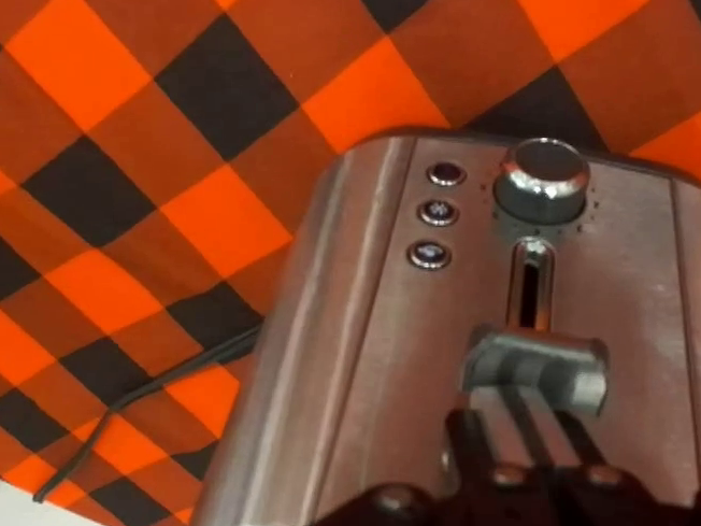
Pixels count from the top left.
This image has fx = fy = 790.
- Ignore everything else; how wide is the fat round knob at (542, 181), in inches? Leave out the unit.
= 1
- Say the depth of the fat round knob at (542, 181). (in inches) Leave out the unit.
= 9
